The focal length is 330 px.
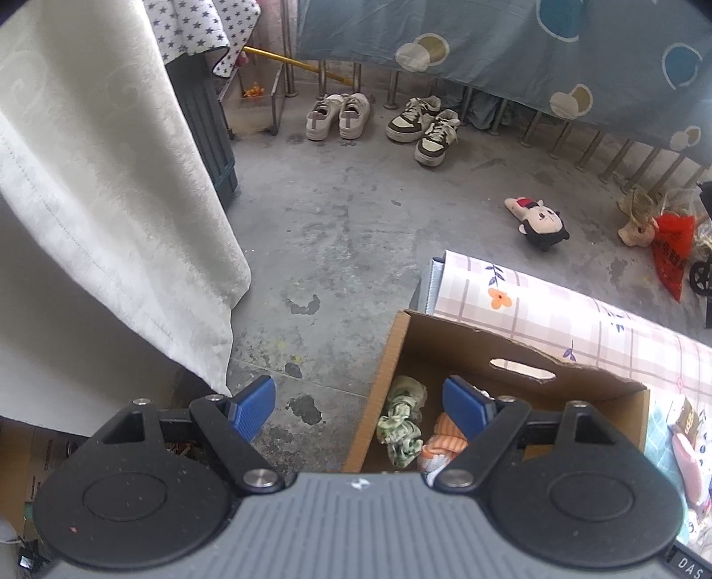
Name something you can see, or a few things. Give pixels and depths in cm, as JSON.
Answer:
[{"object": "green scrunchie", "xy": [401, 423], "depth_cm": 28.6}, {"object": "checked bench", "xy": [579, 321], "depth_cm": 38.8}]

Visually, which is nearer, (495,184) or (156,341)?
(156,341)

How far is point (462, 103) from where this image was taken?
1121 mm

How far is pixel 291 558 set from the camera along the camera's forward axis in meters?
0.040

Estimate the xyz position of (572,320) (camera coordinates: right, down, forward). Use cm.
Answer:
(29.3, 2.1, 38.8)

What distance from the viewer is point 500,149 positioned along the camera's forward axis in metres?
1.153

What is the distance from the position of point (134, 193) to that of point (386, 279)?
0.650 metres

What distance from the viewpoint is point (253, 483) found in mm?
59

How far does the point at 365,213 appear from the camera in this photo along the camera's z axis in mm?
977

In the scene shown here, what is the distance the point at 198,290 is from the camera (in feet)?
2.008

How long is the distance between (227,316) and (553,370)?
70.1 centimetres

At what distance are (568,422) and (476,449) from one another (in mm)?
31

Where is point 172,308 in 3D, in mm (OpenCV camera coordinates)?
(-311, 5, 499)

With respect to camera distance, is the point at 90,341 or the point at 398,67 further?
the point at 398,67

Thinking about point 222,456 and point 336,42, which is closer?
point 222,456

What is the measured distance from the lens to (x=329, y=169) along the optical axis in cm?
105.4

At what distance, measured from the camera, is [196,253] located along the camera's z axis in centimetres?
58.0

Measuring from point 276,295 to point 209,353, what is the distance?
257 millimetres
